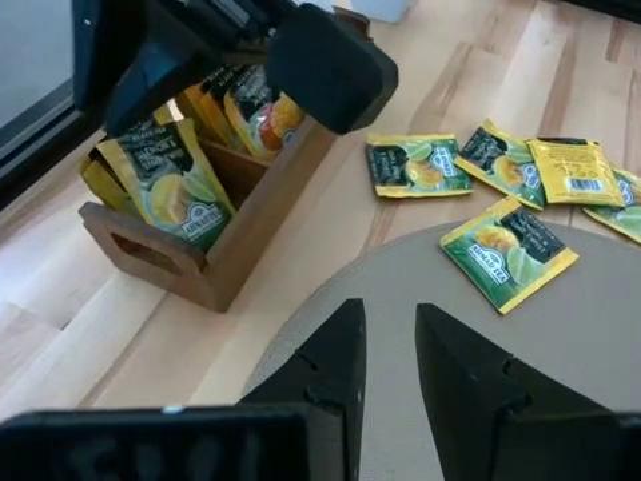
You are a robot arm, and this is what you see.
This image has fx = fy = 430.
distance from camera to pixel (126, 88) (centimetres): 18.8
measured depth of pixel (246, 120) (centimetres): 28.0
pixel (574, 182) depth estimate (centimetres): 31.7
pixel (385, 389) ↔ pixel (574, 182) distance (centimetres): 21.8
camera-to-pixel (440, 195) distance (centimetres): 31.7
